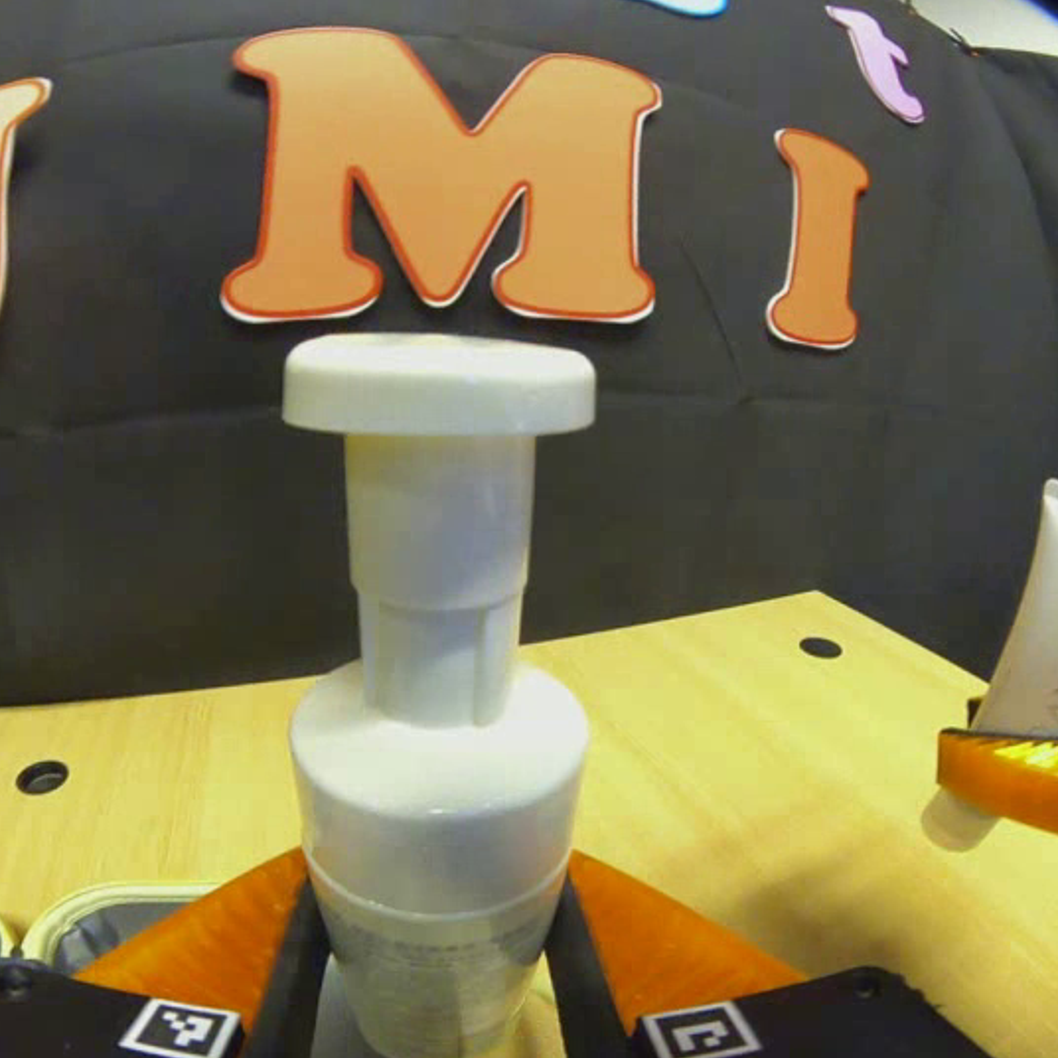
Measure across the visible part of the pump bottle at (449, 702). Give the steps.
Real span ~ 4.6 cm
Opposite edges: (301, 702), (579, 702)
Apparent span = 579 - 301 = 278 px
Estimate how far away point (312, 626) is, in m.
0.629
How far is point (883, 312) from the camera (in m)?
0.583
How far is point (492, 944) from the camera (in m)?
0.100
